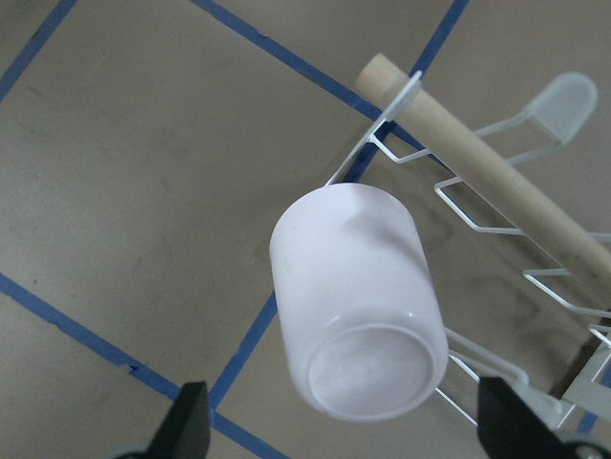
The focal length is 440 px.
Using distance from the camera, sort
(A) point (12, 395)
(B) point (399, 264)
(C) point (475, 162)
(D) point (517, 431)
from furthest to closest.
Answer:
1. (A) point (12, 395)
2. (B) point (399, 264)
3. (C) point (475, 162)
4. (D) point (517, 431)

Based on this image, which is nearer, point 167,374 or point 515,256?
point 167,374

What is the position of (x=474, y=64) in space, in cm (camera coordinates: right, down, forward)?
(12.4, -12.3, 33.0)

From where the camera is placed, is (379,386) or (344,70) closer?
(379,386)

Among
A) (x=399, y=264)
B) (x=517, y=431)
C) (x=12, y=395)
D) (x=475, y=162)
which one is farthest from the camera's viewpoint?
(x=12, y=395)

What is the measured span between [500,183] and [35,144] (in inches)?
11.82

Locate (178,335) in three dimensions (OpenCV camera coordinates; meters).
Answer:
(-0.088, 0.072, 0.302)

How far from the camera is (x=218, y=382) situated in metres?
0.302

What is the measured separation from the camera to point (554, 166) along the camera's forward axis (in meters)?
0.328

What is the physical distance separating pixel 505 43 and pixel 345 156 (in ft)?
0.495

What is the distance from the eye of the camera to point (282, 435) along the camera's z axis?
0.991 ft

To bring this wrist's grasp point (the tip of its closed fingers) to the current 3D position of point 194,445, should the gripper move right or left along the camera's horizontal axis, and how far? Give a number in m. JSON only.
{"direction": "left", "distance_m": 0.044}

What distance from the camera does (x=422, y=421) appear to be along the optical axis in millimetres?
309

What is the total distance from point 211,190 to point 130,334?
0.366ft

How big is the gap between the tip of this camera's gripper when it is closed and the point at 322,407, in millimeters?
9

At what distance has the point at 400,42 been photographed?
0.328m

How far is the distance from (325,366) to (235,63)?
0.790 ft

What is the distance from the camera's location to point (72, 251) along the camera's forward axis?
301mm

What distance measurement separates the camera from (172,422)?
0.393ft

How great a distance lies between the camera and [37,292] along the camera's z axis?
0.298 metres

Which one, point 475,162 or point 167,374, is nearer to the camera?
point 475,162

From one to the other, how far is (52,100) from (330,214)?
0.777 ft

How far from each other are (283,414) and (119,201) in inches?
7.24

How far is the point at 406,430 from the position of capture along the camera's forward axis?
30.8 centimetres

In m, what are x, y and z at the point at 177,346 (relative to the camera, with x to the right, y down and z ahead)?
(-0.088, 0.079, 0.301)

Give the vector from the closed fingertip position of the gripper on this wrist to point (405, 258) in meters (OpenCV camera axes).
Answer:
(0.026, -0.046, 0.010)

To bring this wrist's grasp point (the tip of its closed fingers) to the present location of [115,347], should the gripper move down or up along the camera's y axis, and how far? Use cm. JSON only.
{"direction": "down", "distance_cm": 2.2}
